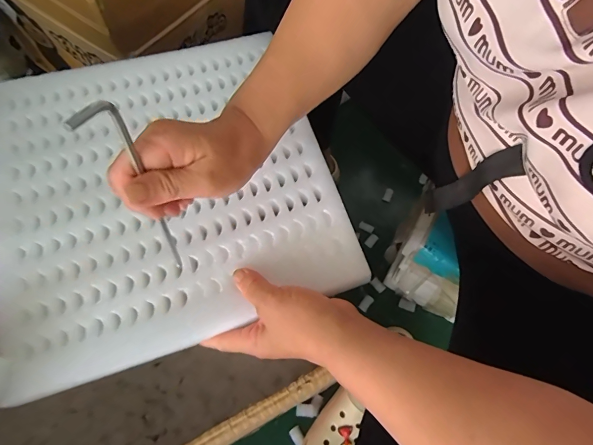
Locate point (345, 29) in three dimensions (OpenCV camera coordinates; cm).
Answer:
(4.2, -16.3, 31.0)

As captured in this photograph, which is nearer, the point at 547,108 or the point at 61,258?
the point at 547,108

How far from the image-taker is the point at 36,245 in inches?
14.58

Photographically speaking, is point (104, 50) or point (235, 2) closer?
point (104, 50)

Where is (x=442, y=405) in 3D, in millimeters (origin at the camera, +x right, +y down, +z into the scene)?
(87, 108, 212)

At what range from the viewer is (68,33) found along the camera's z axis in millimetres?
658

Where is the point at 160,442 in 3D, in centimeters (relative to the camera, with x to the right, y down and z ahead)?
(-19.1, 31.3, 54.5)

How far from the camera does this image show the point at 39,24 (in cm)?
71.1

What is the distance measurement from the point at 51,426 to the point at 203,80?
514 millimetres

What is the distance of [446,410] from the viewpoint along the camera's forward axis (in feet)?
0.68

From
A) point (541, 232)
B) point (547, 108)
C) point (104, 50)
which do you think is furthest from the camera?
point (104, 50)

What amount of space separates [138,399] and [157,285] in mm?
322

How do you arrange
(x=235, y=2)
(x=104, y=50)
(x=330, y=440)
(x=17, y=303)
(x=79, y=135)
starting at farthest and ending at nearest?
(x=235, y=2) > (x=104, y=50) > (x=330, y=440) > (x=79, y=135) > (x=17, y=303)

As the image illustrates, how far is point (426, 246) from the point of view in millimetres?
488

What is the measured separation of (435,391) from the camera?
0.22 m

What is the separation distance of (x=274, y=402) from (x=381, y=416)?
121 millimetres

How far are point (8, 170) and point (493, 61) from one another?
44.9 centimetres

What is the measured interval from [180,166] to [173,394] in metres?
0.42

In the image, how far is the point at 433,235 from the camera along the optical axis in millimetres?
484

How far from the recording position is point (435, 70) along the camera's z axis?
25.42 inches

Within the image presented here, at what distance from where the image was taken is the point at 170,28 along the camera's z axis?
0.66m

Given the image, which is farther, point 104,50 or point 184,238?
point 104,50

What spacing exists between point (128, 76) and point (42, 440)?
495mm
